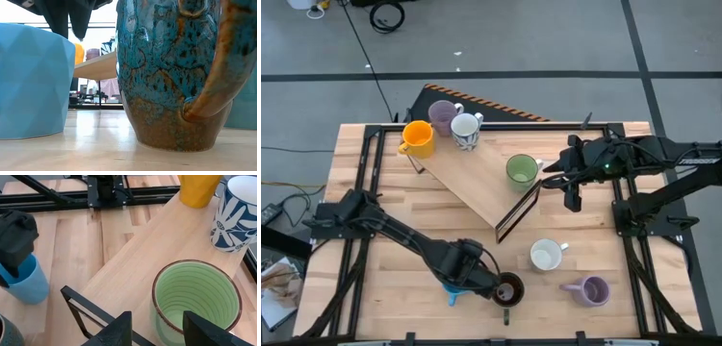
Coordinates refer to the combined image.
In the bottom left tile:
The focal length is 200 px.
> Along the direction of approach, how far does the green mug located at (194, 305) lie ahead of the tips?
Roughly 13.2cm
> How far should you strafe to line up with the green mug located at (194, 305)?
Right: 5.9cm
